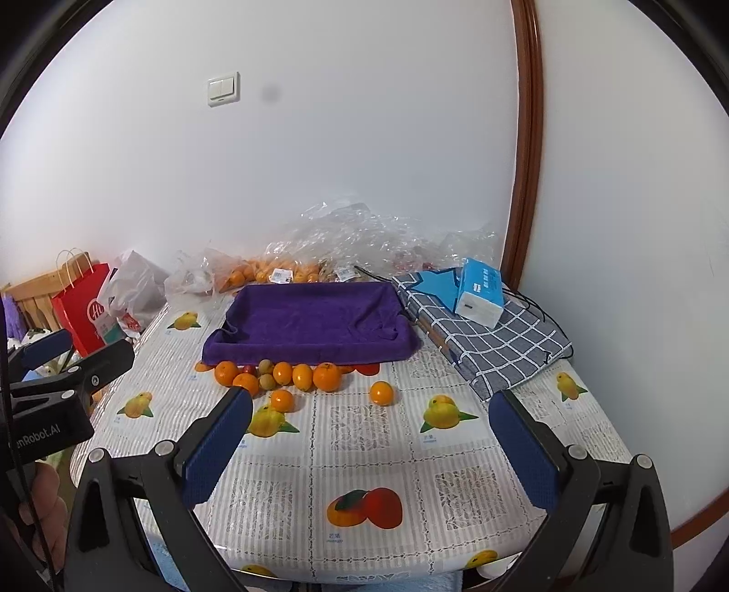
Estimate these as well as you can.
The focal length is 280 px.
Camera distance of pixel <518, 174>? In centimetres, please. 64.0 centimetres
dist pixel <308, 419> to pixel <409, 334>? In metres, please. 0.221 metres
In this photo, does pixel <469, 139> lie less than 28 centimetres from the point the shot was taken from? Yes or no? No
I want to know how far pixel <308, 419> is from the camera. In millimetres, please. 357 millimetres
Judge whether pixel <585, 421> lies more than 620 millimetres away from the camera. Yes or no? No
